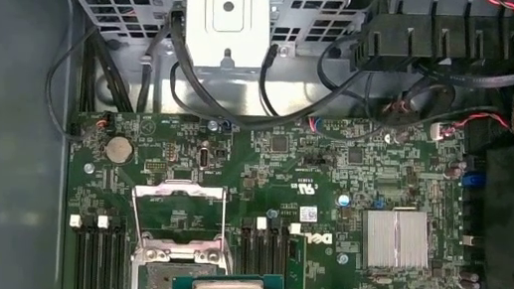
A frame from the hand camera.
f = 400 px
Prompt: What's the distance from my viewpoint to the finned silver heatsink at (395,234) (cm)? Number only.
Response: 28.7

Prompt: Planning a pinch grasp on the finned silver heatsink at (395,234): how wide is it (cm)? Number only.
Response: 4.7

